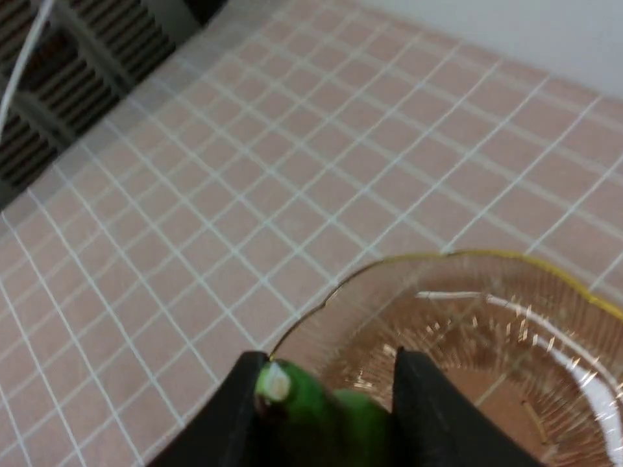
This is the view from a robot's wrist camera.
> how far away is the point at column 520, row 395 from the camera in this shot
38 cm
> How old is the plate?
Can't tell from the photo.
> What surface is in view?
A pinkish surface with a white grid.
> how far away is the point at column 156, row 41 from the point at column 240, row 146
28 cm
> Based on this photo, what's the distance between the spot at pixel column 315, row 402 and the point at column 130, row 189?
64 cm
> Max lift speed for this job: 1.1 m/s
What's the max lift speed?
1.1 m/s
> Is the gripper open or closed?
Partly open, around something green.
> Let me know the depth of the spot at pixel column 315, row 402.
9 cm
